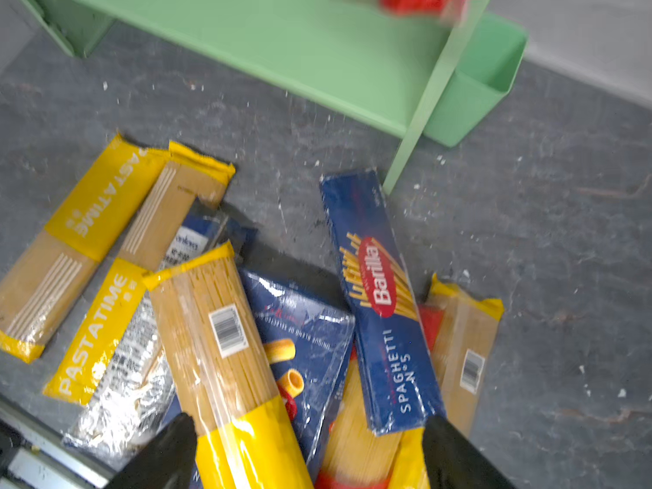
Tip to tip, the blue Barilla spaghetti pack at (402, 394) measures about 10.3 inches.
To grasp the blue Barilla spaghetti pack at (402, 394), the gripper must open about 2.6 inches.
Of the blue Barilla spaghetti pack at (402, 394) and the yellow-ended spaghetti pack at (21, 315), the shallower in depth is the blue Barilla spaghetti pack.
